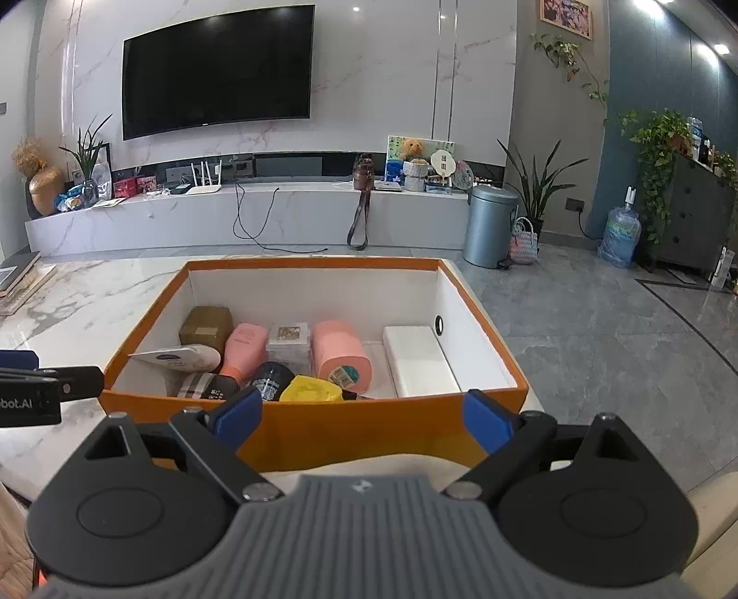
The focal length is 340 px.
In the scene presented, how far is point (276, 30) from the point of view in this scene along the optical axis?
135.6 centimetres

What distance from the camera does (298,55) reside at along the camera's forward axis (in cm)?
145.1

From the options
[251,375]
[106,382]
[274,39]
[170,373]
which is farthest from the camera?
[274,39]

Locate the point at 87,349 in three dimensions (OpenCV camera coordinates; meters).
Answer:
(-0.398, 0.057, 0.378)

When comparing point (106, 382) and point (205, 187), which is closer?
point (106, 382)

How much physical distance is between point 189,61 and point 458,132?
163.2 cm

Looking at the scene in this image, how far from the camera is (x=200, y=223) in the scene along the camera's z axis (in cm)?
175.1

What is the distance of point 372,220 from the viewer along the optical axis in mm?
1809

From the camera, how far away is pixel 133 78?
137.5cm

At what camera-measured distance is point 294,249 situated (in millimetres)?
1800

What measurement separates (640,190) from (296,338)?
2.696 meters

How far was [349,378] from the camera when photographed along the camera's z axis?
0.338m

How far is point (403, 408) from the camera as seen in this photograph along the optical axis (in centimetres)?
18.4

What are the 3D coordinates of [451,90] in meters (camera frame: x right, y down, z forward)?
(0.505, -1.269, 1.654)

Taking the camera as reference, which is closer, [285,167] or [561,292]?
[561,292]

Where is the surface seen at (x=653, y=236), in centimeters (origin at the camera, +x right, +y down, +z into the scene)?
(212.3, -54.5, 182.6)

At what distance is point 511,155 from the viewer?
1847 mm

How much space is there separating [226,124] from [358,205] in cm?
94.7

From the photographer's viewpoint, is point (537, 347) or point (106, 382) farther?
point (537, 347)

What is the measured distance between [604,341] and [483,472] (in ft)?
4.896

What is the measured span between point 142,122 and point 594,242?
3.180 m

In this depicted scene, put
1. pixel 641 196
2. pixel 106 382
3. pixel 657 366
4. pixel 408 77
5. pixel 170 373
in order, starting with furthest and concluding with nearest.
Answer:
pixel 641 196 > pixel 408 77 > pixel 657 366 > pixel 170 373 > pixel 106 382

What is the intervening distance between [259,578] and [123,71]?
2.464 metres
